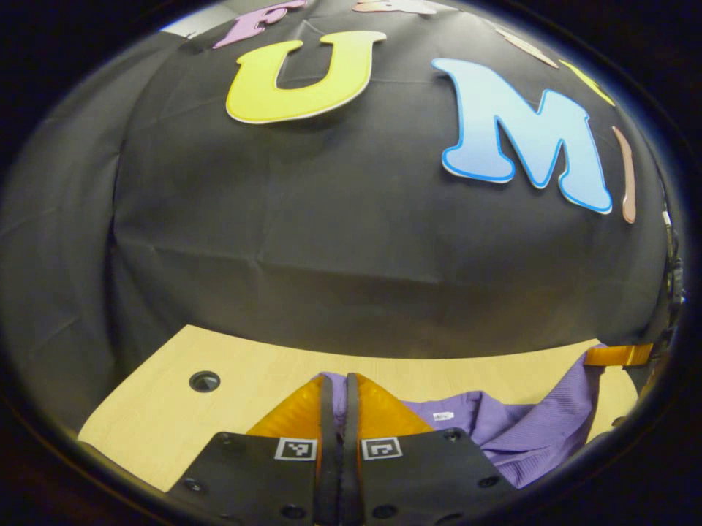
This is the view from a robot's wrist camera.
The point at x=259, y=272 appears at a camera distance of 39.8 centimetres.
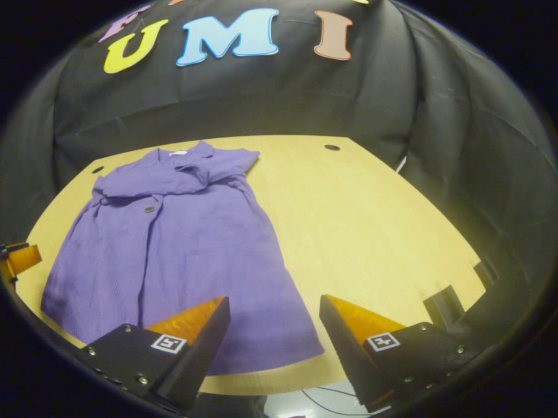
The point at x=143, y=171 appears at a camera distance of 36.5 centimetres.
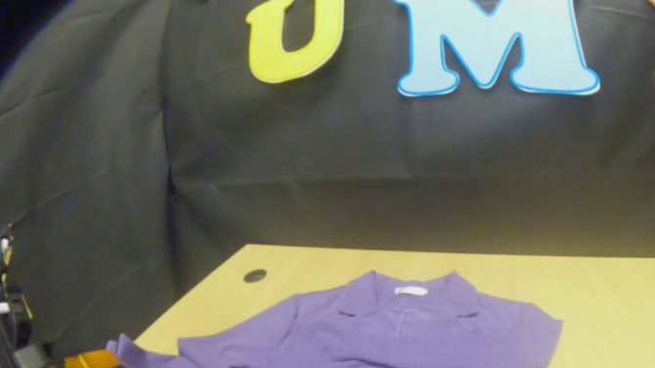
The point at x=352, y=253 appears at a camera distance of 70.3 centimetres.
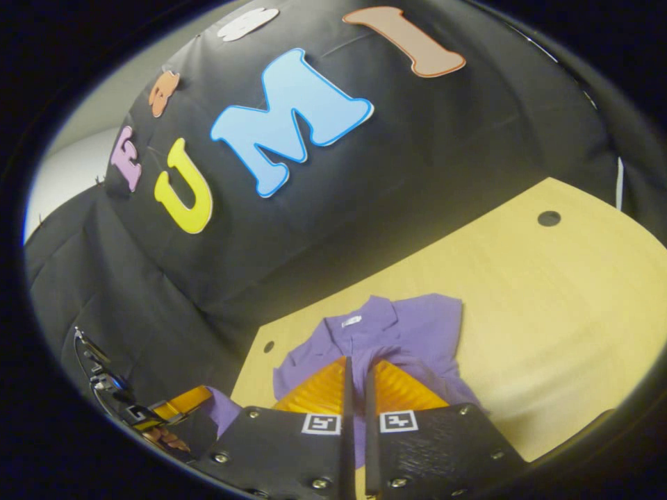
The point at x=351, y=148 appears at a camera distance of 42.3 centimetres.
